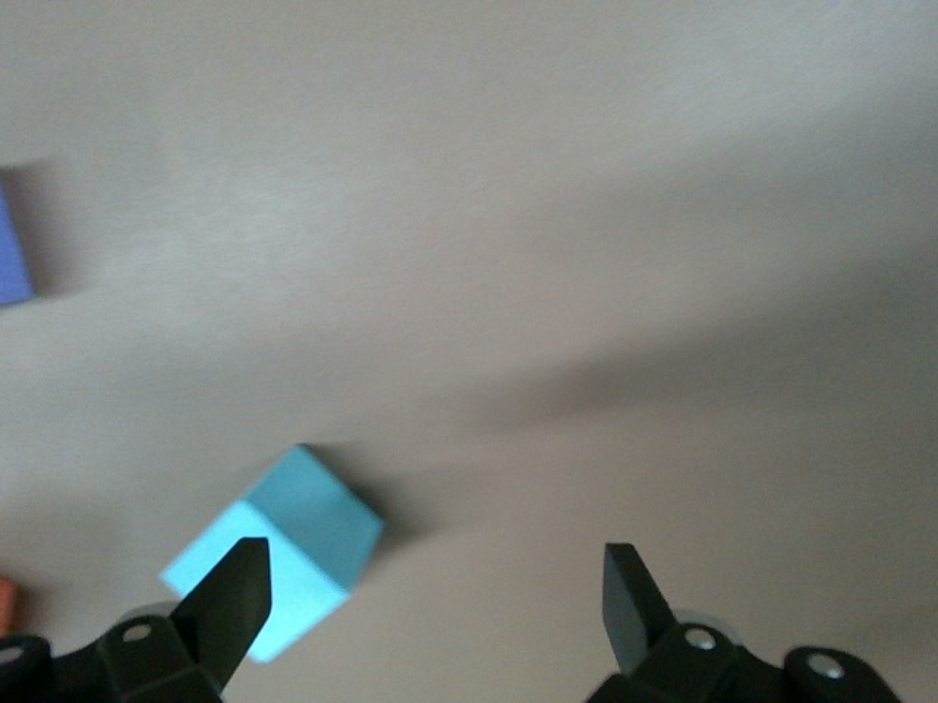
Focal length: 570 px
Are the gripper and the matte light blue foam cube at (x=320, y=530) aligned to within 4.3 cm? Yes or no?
no
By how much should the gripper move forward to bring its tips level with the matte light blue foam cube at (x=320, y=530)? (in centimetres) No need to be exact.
Around 9 cm to go.
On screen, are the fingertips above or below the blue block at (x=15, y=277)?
In the photo, the fingertips are below the blue block at (x=15, y=277).
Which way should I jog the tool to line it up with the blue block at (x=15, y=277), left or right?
Left, I think.
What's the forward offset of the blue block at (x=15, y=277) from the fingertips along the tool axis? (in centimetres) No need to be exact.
Approximately 11 cm.
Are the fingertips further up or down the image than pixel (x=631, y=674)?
The fingertips are further up in the image.
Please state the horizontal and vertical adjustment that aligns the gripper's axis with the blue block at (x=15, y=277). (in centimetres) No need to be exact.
Move the gripper 21 cm to the left and 9 cm up.
